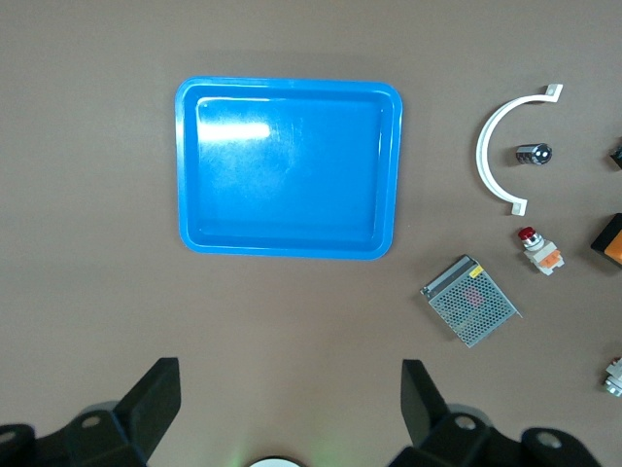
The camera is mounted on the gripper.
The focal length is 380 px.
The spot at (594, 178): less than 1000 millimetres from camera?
yes
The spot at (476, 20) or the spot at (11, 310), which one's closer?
the spot at (476, 20)
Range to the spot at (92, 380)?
about 678 millimetres
